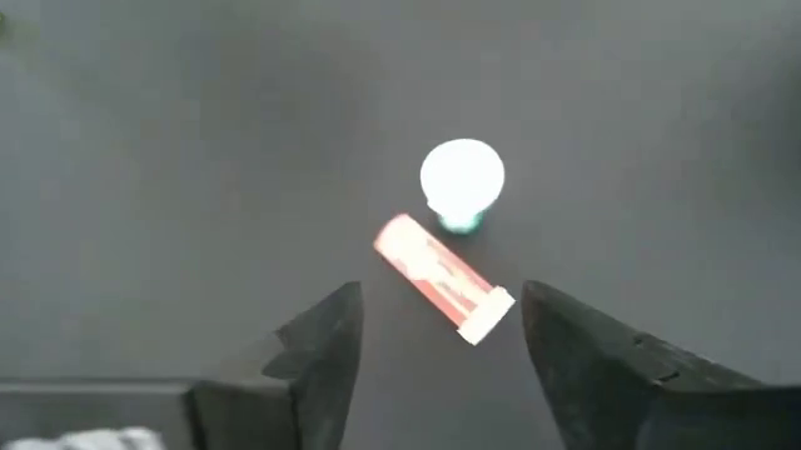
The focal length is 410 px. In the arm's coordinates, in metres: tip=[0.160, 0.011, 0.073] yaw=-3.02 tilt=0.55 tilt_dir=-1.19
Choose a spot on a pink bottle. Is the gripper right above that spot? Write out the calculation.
Pink bottle: pixel (437, 278)
Spot straight below the gripper: (450, 296)
Offset right in the image ≈ -0.006 m
Offset up in the image ≈ 0.009 m
Image right, in the arm's axes = (cos(yaw), sin(yaw)) = (cos(-3.02), sin(-3.02)) = (-0.993, -0.121)
Image up, in the arm's axes = (-sin(yaw), cos(yaw)) = (0.121, -0.993)
Move = offset right × image right + offset up × image up = -0.006 × (-0.993, -0.121) + 0.009 × (0.121, -0.993) = (0.007, -0.008) m
New position = tip + move = (0.160, 0.011) + (0.007, -0.008) = (0.167, 0.003) m
Distance to move = √(0.007² + (-0.008)²) = 0.011 m
Lined up (within 0.02 m)? 0.011 < 0.02, so yes
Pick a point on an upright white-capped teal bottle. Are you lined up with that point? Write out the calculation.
Upright white-capped teal bottle: pixel (462, 181)
Spot straight below the gripper: (450, 296)
Offset right in the image ≈ 0.006 m
Offset up in the image ≈ 0.040 m
Image right, in the arm's axes = (cos(yaw), sin(yaw)) = (cos(-3.02), sin(-3.02)) = (-0.993, -0.121)
Image up, in the arm's axes = (-sin(yaw), cos(yaw)) = (0.121, -0.993)
Move = offset right × image right + offset up × image up = 0.006 × (-0.993, -0.121) + 0.040 × (0.121, -0.993) = (-0.001, -0.040) m
New position = tip + move = (0.160, 0.011) + (-0.001, -0.040) = (0.159, -0.029) m
Distance to move = √((-0.001)² + (-0.040)²) = 0.040 m
Lined up (within 0.02 m)? 0.040 ≥ 0.02, so no
